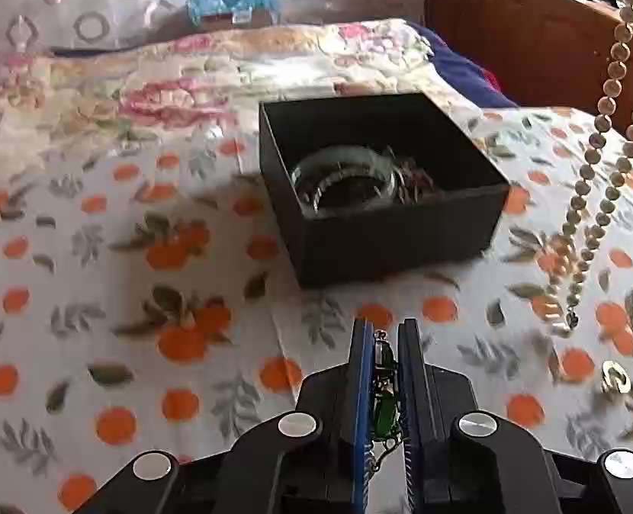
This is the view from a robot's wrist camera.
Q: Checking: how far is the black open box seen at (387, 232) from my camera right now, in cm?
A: 25.2 centimeters.
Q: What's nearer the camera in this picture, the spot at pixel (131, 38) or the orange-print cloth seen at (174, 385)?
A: The orange-print cloth seen at (174, 385).
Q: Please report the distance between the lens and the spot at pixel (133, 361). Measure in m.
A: 0.230 meters.
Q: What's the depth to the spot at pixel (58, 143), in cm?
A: 88.7 centimeters.
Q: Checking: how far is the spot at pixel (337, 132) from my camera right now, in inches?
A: 13.2 inches.
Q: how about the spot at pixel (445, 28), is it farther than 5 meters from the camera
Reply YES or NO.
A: NO.
